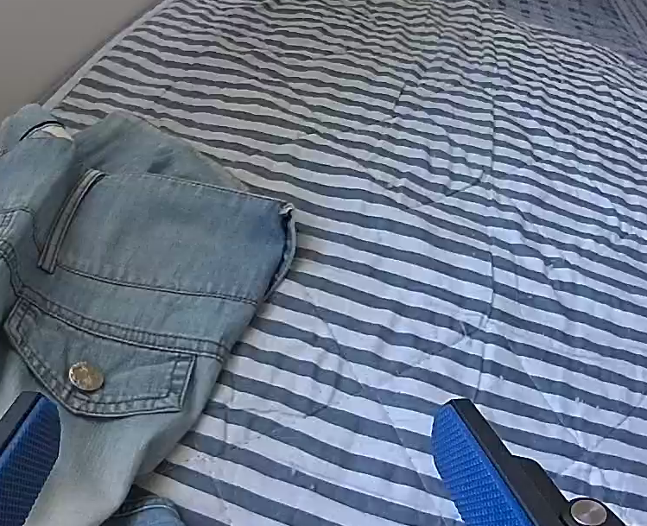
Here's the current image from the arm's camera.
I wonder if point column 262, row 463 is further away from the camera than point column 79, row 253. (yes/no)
no
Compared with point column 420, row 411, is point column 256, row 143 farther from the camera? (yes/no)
yes
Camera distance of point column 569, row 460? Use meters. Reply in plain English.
Relative to the camera, point column 569, row 460 sits at a depth of 0.272 meters.
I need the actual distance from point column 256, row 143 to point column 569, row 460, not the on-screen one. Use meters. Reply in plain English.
In the real scene, point column 256, row 143 and point column 569, row 460 are separated by 0.327 meters, point to point.
